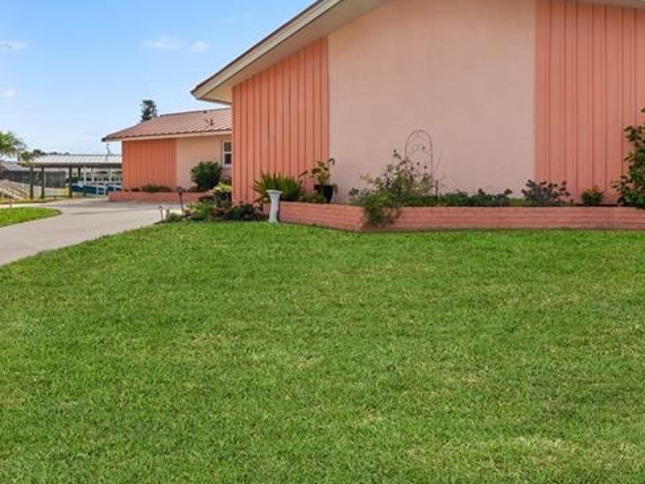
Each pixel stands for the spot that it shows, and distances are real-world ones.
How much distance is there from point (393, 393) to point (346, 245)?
16.7 feet

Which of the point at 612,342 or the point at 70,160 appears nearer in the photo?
the point at 612,342

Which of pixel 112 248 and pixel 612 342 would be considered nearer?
pixel 612 342

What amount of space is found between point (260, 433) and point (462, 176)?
9.18m

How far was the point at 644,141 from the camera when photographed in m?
10.7

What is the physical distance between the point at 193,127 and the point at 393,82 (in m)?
15.7

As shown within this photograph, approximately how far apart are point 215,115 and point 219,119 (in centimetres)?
91

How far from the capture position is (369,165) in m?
12.4

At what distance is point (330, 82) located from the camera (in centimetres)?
1280

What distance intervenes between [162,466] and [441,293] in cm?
407

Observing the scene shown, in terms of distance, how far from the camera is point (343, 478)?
295 centimetres

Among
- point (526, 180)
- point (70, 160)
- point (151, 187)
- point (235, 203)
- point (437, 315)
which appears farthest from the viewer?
point (70, 160)

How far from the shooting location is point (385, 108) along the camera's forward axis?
480 inches

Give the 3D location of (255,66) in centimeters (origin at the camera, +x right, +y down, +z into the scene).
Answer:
(-150, -386, 1362)

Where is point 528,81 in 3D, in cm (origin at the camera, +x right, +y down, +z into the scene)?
(346, -279, 1133)

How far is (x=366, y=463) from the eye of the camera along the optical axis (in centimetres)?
310

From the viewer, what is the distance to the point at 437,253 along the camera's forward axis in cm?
838

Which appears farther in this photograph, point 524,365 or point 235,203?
point 235,203

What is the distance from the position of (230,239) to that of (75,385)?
591cm

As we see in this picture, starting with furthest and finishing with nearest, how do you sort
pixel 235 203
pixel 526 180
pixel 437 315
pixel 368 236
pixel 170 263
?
pixel 235 203 > pixel 526 180 > pixel 368 236 > pixel 170 263 > pixel 437 315

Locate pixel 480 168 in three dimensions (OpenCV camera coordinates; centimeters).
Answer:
(274, -134, 1174)

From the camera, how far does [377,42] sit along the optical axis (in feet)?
39.9

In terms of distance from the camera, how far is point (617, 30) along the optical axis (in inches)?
432
